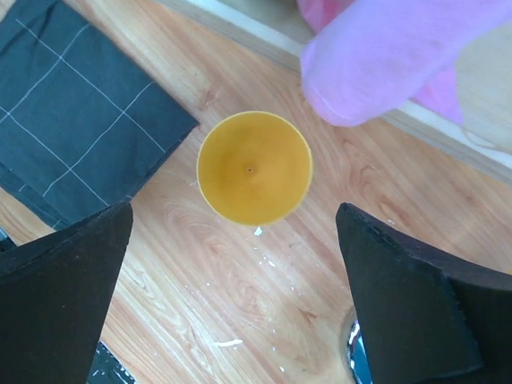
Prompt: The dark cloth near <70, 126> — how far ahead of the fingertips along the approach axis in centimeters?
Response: ~20.5 cm.

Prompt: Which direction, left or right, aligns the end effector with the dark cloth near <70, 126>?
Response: Left.

